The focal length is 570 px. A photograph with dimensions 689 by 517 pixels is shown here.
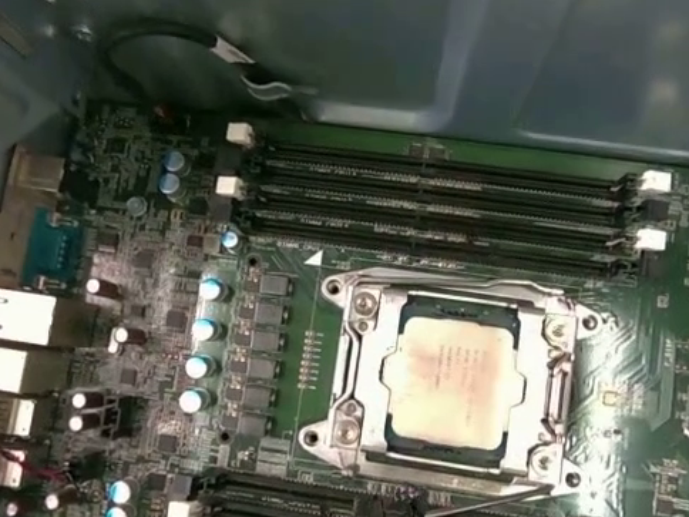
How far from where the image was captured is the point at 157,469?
207 mm

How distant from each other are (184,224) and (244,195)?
0.031 m

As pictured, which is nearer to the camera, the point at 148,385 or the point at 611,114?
the point at 611,114

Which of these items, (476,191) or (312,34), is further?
(476,191)

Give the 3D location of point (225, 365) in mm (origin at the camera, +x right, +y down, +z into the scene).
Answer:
(-45, 40, 211)

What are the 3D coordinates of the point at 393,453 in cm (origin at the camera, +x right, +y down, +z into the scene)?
(1.7, 6.9, 19.6)

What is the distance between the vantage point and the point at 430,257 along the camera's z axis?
0.213 meters

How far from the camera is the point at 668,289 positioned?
0.205 metres

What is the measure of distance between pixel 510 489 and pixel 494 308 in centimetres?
6.5

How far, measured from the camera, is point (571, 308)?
0.202m

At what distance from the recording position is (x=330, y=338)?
210 millimetres

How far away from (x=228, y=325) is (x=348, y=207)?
6.4 cm

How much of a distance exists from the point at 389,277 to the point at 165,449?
10.5 cm

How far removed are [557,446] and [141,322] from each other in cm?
16.0

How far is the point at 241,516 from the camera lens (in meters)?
0.198

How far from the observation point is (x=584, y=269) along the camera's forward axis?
20.7cm

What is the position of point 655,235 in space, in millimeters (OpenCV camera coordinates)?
(106, -8, 191)

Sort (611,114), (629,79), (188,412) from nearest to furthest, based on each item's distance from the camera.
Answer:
(629,79) < (611,114) < (188,412)

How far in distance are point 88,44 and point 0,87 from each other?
3.6cm

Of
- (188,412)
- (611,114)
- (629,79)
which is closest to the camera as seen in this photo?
(629,79)

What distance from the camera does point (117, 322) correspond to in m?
0.218

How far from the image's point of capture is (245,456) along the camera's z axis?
20.5cm

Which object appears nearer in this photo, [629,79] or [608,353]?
[629,79]
